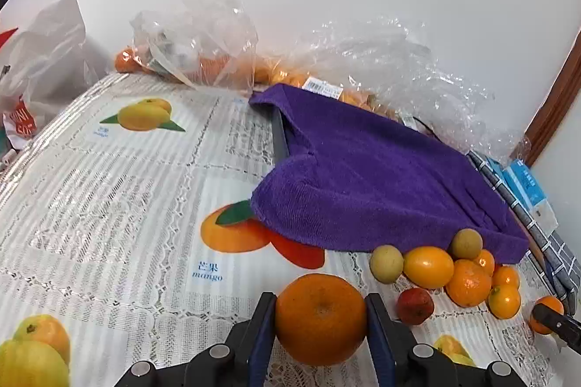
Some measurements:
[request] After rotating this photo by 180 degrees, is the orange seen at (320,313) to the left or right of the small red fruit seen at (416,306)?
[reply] right
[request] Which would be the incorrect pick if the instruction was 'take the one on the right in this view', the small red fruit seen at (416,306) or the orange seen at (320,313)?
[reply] the orange
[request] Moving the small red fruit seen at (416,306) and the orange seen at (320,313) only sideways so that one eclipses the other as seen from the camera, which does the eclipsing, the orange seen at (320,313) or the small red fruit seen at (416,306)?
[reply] the orange
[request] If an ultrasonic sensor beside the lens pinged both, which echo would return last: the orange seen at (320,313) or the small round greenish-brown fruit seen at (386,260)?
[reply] the small round greenish-brown fruit
